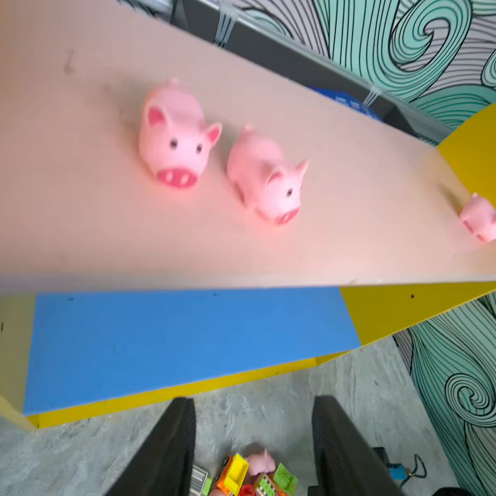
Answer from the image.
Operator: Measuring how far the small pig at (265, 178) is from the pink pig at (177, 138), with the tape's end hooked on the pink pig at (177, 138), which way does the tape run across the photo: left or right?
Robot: Right
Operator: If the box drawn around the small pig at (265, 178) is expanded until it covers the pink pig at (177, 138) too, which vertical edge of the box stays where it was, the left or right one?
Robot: Right
